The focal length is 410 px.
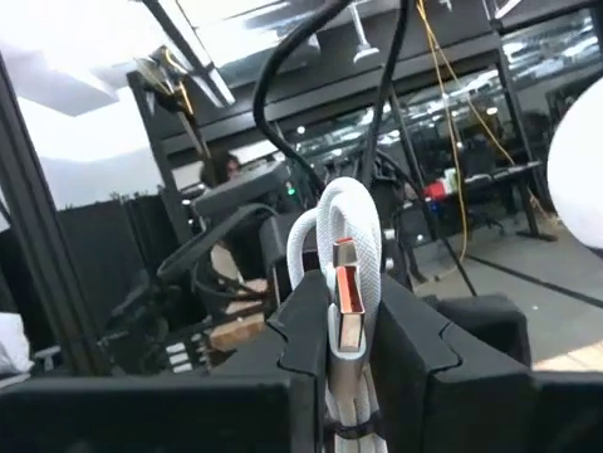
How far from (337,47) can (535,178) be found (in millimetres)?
2572

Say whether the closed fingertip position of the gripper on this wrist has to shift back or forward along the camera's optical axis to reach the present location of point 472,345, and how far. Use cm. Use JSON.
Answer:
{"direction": "back", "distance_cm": 4.3}

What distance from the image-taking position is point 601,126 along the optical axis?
34.4cm

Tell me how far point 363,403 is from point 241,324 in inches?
59.19

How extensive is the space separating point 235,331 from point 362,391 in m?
1.47

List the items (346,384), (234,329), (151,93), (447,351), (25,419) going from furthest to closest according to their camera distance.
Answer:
(151,93) → (234,329) → (346,384) → (447,351) → (25,419)

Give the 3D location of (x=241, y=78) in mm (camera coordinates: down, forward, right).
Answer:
(-1470, 4074, -589)

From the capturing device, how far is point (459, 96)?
4.50 metres

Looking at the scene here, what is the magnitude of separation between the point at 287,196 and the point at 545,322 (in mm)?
2735

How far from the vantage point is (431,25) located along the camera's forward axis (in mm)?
4512

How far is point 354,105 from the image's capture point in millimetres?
4634

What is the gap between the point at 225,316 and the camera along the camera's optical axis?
1677 mm

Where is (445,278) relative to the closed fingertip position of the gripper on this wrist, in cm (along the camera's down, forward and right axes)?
(46.1, 361.9, 131.3)

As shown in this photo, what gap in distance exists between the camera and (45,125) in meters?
4.00

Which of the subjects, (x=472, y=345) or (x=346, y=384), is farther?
(x=346, y=384)

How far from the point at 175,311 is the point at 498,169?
3.74 meters

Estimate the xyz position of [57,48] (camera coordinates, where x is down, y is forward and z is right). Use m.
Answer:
(-1.547, 3.578, -2.122)

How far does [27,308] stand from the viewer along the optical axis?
3.32 metres

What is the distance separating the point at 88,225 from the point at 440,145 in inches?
141.23

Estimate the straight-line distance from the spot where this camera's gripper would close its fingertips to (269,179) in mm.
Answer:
147

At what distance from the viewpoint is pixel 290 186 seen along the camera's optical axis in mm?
263

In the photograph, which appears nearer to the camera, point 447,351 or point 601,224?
point 447,351

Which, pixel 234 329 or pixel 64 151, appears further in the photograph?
pixel 64 151

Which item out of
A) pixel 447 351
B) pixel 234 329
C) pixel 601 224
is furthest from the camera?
pixel 234 329

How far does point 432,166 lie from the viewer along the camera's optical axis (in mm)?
4532

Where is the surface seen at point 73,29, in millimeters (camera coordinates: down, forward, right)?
(-1650, 3446, -1910)

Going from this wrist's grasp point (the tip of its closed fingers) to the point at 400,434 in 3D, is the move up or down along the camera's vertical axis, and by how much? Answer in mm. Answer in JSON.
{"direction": "down", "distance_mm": 22}
